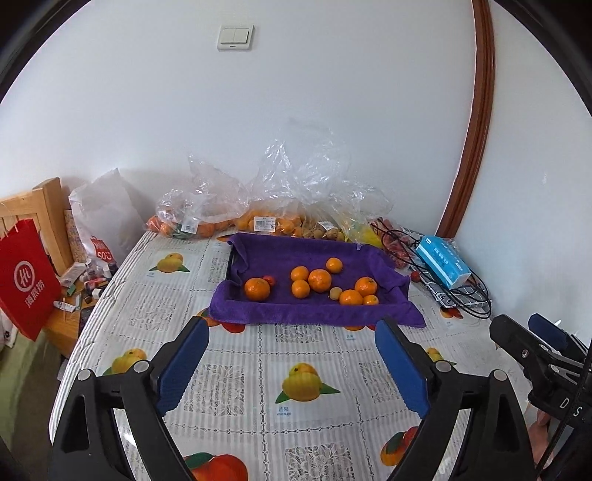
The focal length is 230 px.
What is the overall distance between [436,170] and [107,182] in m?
1.00

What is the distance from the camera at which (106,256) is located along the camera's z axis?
0.49m

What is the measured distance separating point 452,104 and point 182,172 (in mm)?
892

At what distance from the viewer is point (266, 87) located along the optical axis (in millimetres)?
466

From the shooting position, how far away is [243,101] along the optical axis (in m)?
0.48

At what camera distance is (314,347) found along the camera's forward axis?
0.33 metres

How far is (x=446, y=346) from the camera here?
1.135 feet

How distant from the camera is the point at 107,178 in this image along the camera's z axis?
42.0 centimetres

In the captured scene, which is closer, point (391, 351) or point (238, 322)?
point (391, 351)

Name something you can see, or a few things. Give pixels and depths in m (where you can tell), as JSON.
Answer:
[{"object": "tablecloth", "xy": [296, 370], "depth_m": 0.290}, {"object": "wooden chair", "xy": [44, 207]}, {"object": "small red fruit", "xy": [270, 281], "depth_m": 0.403}, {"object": "purple towel", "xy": [296, 311], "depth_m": 0.344}, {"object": "red paper bag", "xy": [26, 278]}]

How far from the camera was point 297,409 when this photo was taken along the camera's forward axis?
23.8 cm

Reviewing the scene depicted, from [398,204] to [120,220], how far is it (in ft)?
2.79

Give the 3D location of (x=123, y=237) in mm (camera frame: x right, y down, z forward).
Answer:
(-463, -54, 496)

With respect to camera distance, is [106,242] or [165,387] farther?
[106,242]

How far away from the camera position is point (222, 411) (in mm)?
219

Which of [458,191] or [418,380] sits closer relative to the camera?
[418,380]

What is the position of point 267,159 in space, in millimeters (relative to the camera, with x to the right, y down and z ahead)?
(-50, -199, 432)

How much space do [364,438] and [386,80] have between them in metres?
0.79
